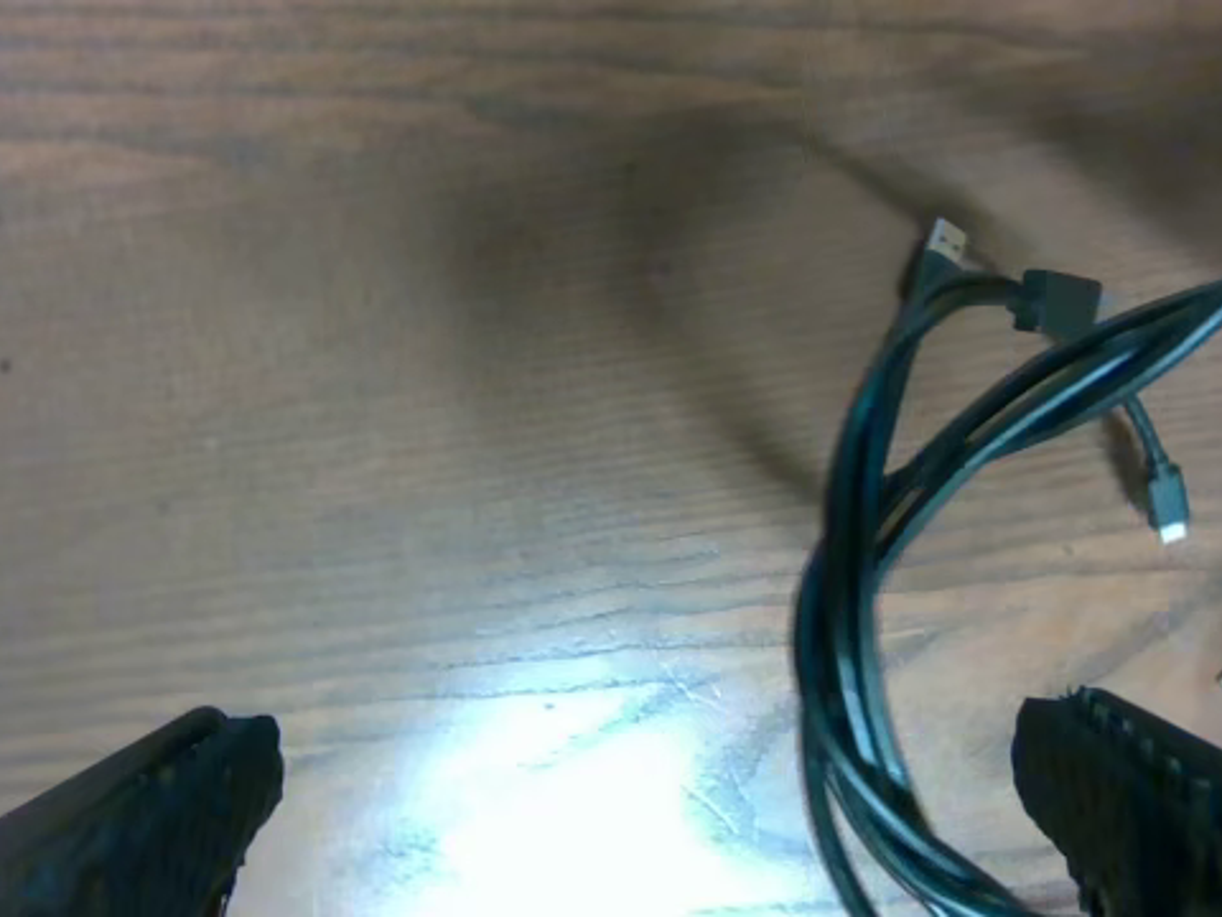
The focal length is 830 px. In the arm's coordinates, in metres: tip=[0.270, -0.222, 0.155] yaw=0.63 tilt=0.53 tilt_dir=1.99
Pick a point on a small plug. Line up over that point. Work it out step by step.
Small plug: at (1167, 495)
Going straight down, the gripper lands at: (578, 596)
Gap right in the image: about 0.192 m
Gap up in the image: about 0.033 m
Image right, in the arm's axes = (cos(yaw), sin(yaw)) = (cos(0.63), sin(0.63)) = (0.808, 0.589)
Image up, in the arm's axes = (-sin(yaw), cos(yaw)) = (-0.589, 0.808)
Move = gap right * image right + gap up * image up = 0.192 * (0.808, 0.589) + 0.033 * (-0.589, 0.808) = (0.136, 0.140) m
Goal = tip + move = (0.270, -0.222) + (0.136, 0.140) = (0.406, -0.082) m
Length of the move = sqrt(0.136^2 + 0.140^2) = 0.195 m
Already lined up (within 0.02 m)? 0.195 >= 0.02, so no
